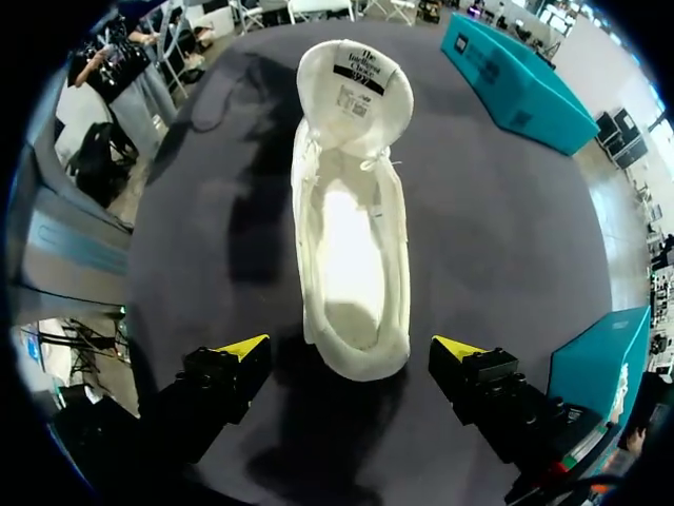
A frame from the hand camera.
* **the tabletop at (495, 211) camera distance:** 9.9 in
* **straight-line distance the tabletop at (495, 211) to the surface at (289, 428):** 14.6 in
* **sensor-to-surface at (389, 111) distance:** 4.3 in
